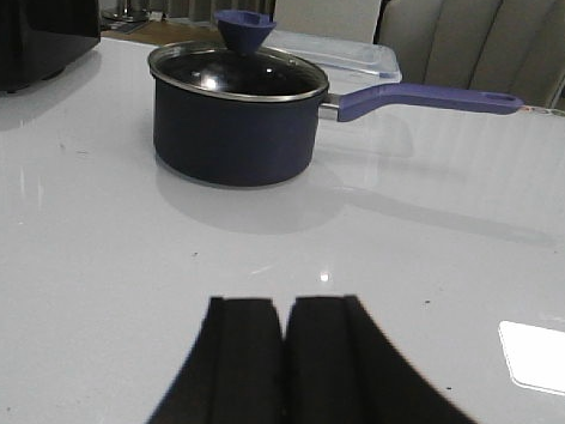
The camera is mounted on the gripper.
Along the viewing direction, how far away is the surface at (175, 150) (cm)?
54.5 centimeters
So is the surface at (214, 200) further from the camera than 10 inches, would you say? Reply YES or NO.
YES
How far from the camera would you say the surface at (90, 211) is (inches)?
18.7 inches
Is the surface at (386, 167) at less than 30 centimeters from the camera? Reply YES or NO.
NO
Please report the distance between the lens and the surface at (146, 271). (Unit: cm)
41.7 centimeters
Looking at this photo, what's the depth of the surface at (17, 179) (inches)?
19.8 inches
